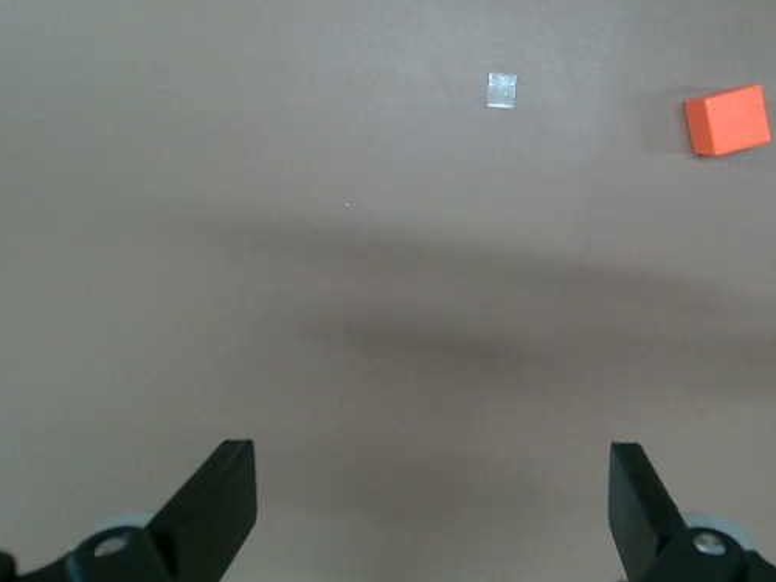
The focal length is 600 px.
The arm's lateral step to align the jaws with the orange cube is 22.2 cm right.
Counting only the direction the gripper points, the orange cube is ahead of the jaw tips by 34.6 cm.
